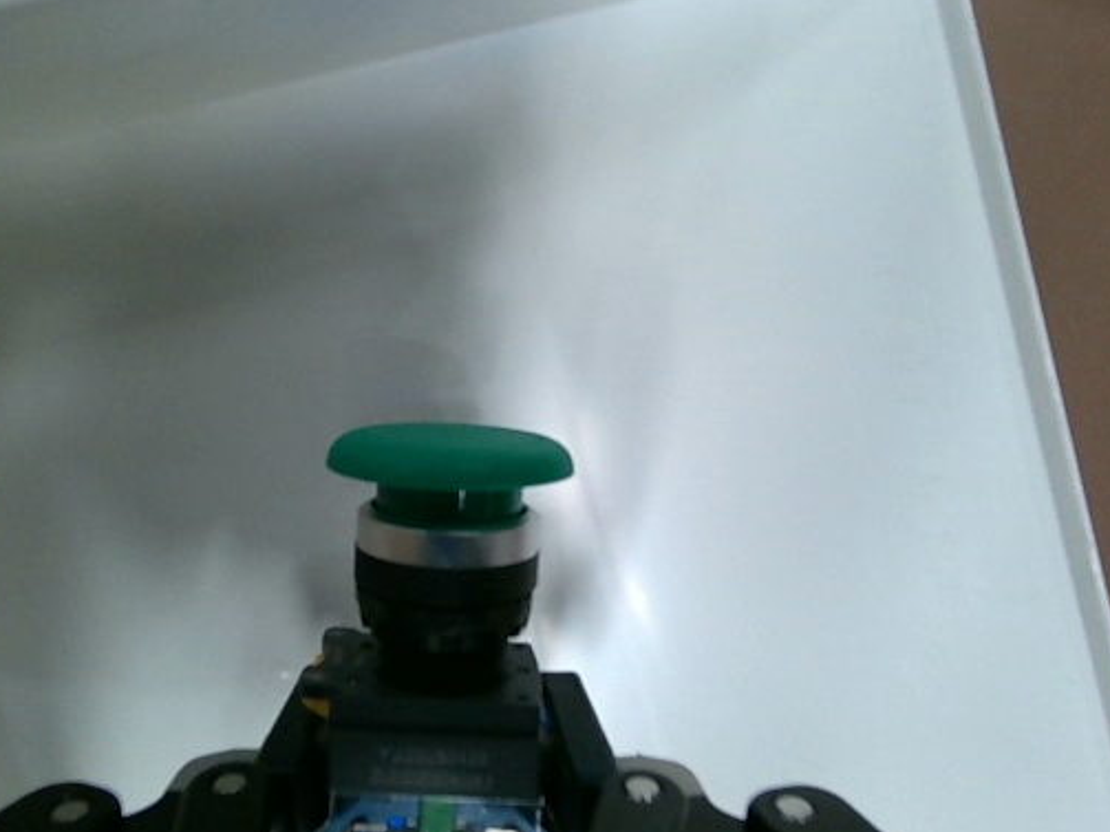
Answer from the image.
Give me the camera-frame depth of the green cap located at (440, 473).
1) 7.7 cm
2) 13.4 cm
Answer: 2
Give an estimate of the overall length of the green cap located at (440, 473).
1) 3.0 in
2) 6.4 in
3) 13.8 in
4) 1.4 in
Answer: 4
